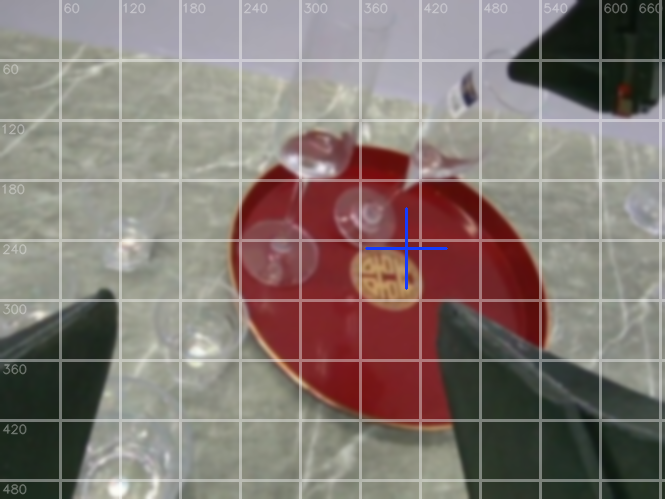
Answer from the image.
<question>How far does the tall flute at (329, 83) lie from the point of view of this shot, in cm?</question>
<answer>34.9 cm</answer>
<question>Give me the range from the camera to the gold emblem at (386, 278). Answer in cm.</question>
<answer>52.8 cm</answer>
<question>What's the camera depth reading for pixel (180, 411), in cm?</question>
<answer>40.6 cm</answer>
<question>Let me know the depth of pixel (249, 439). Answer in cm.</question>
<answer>40.9 cm</answer>
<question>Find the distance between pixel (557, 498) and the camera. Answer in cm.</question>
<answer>8.2 cm</answer>
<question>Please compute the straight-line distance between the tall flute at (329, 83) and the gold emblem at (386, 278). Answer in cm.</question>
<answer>22.7 cm</answer>
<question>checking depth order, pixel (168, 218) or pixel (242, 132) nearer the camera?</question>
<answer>Pixel (168, 218)</answer>
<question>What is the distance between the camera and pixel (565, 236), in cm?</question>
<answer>63.9 cm</answer>
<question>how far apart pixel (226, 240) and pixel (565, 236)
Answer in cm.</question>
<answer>38.0 cm</answer>
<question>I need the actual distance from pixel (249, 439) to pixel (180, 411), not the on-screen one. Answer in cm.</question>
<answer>5.5 cm</answer>
